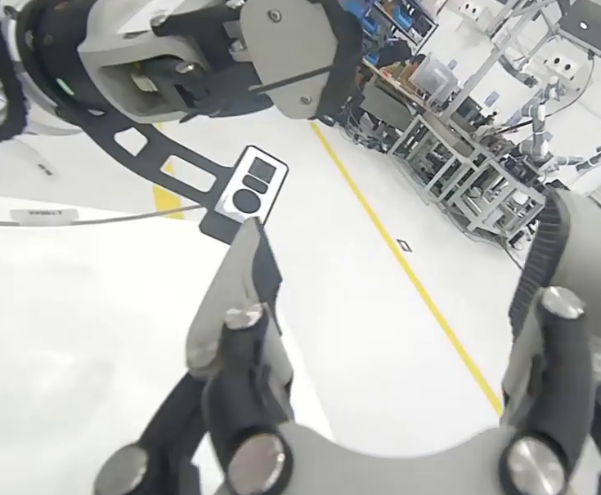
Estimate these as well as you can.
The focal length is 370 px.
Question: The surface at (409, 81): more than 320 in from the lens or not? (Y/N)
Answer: N

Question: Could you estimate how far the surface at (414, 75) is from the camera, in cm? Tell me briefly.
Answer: The surface at (414, 75) sits 374.9 cm from the camera.

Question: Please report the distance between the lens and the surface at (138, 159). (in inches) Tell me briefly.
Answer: From the viewpoint of this photo, the surface at (138, 159) is 10.3 in away.

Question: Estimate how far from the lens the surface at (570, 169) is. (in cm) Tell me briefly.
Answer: In camera coordinates, the surface at (570, 169) has a depth of 352.5 cm.

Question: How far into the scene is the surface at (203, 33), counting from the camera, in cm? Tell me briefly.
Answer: The distance between the lens and the surface at (203, 33) is 16.9 cm.

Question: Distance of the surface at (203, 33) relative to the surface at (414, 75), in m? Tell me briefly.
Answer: The surface at (414, 75) and the surface at (203, 33) sit about 4.235 m from each other.

